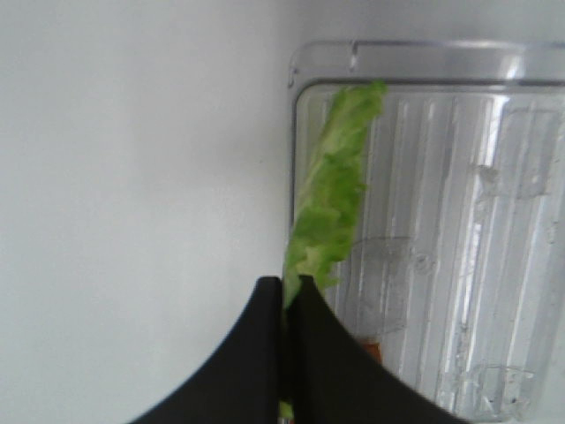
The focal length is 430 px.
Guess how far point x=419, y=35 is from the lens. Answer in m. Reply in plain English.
The z-distance from the camera to point x=419, y=35 is 0.184 meters.
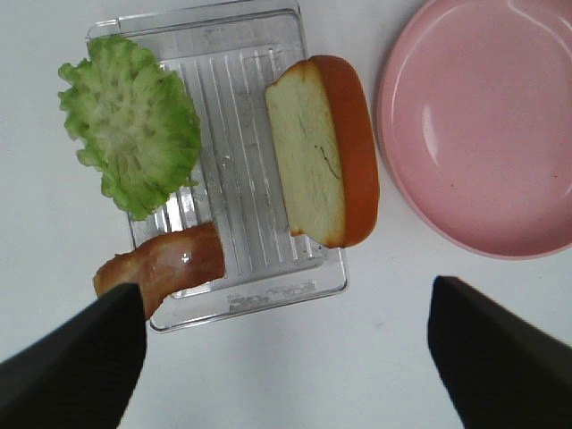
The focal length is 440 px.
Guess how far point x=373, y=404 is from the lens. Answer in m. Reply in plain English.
The z-distance from the camera to point x=373, y=404 is 0.349 meters.
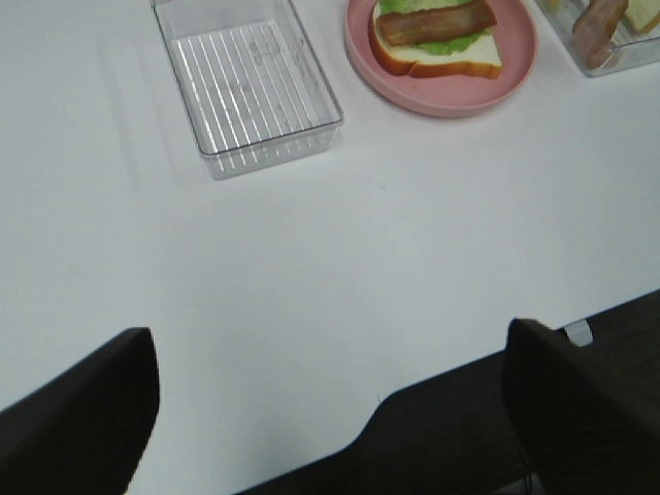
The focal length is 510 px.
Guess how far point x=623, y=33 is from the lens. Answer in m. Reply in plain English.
The z-distance from the camera to point x=623, y=33 is 0.605 meters.
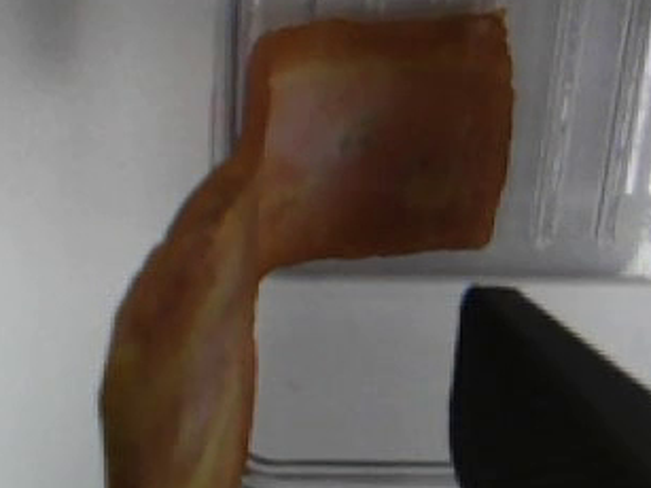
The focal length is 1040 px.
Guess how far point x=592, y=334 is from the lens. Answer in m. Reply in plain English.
The z-distance from the camera to point x=592, y=334 is 0.211 meters.
